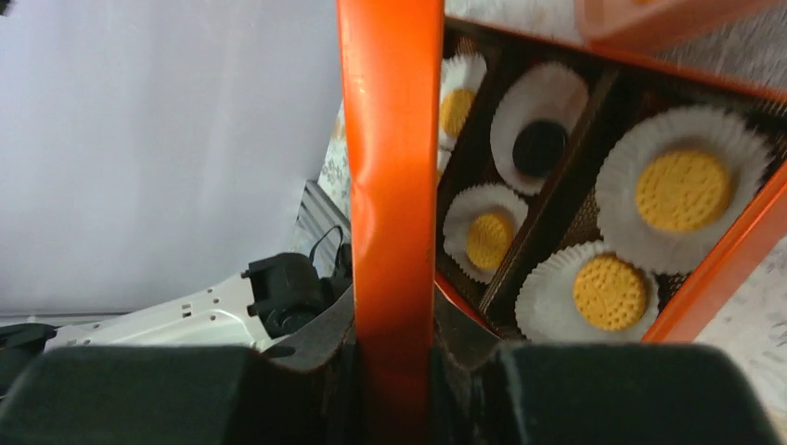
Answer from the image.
Question: Quick check: the round orange cookie seen at (611, 291) wider than 10 centimetres?
Answer: no

Question: So how far away from us is the white paper liner seen at (664, 252) in this picture, in centimeters?
Answer: 23.2 centimetres

Question: How far is the round orange cookie seen at (611, 291) from where the picture was taken, in centimeters?
Answer: 25.5 centimetres

